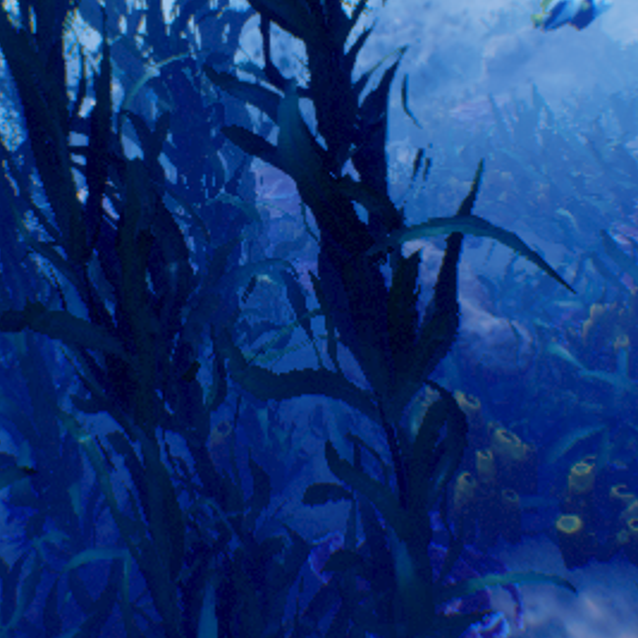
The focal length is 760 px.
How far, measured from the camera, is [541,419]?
675cm

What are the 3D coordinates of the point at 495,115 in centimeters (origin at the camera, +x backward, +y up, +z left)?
(-1214, 333, -282)

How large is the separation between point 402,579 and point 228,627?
876mm

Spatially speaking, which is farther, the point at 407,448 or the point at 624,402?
the point at 624,402

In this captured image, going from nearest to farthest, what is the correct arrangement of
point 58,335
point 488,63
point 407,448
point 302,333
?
point 58,335 < point 407,448 < point 302,333 < point 488,63

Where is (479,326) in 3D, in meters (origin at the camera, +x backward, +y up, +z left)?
(-6.79, 0.00, -1.35)

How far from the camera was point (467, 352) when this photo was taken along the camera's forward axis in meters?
6.74

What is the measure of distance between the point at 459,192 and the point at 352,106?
8.17 meters

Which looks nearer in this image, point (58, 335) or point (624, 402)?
point (58, 335)

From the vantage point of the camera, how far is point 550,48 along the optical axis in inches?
640

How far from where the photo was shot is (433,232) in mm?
2746

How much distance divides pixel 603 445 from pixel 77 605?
12.0ft

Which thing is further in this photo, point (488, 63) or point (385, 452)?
point (488, 63)

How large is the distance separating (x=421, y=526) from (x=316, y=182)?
1.96 m

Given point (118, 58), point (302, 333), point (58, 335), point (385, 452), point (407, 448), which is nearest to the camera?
point (58, 335)

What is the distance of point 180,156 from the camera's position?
472 centimetres

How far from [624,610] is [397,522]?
82.7 inches

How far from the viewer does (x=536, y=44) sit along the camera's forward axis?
16578 mm

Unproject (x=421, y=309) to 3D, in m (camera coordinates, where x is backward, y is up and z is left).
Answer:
(-6.83, 0.14, -0.88)

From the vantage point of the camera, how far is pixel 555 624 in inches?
196

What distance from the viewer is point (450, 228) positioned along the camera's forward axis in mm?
2739

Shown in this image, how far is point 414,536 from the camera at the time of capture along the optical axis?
13.1 ft

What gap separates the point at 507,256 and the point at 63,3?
6872 millimetres
